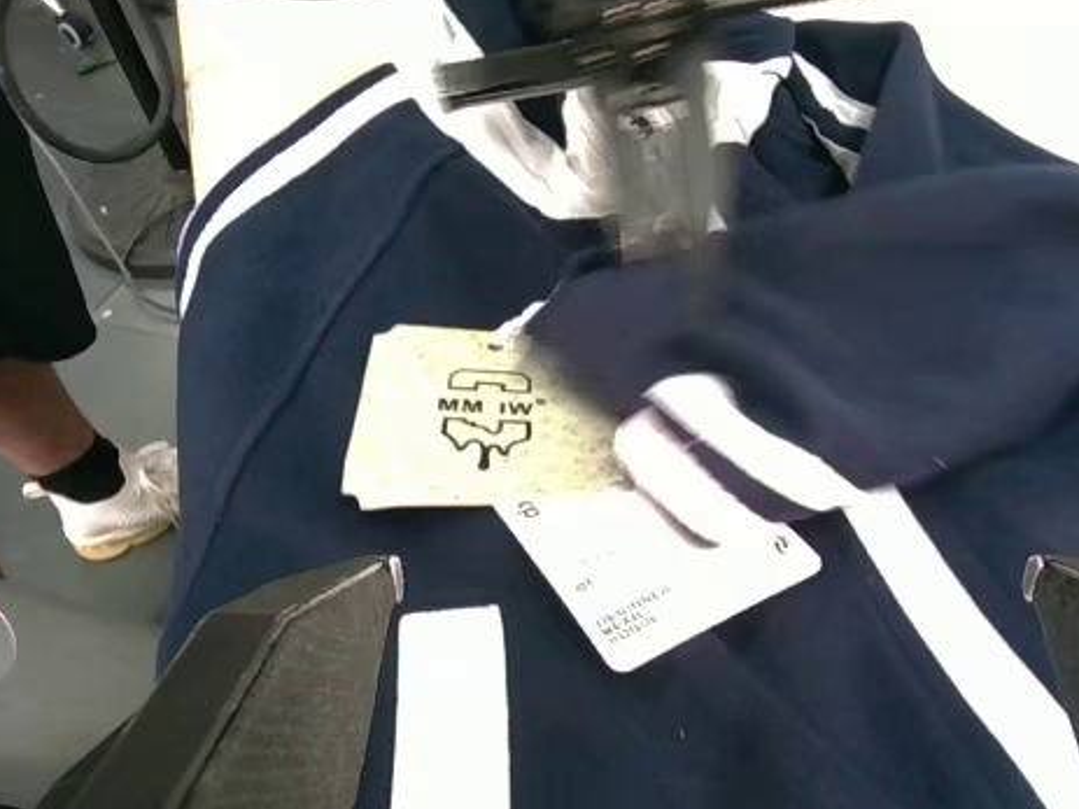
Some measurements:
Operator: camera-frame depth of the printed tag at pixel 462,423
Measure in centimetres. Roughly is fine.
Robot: 24 cm
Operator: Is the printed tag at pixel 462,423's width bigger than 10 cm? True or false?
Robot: false
